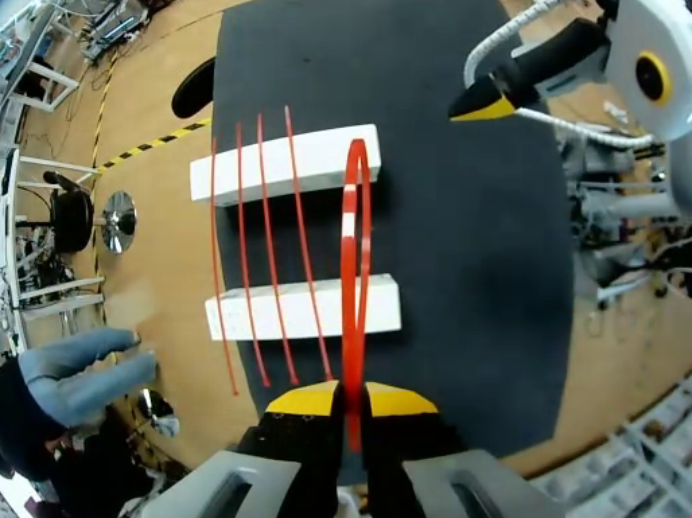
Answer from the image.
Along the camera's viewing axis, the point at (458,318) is 47 cm out.
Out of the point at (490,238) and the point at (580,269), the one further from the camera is the point at (580,269).
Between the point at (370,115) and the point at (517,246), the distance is 36 cm.
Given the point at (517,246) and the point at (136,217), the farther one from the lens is the point at (136,217).
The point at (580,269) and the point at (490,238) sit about 98 cm from each other.
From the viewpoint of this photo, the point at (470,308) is 47 cm away.
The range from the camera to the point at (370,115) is 46 cm.
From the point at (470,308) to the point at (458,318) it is 3 cm.
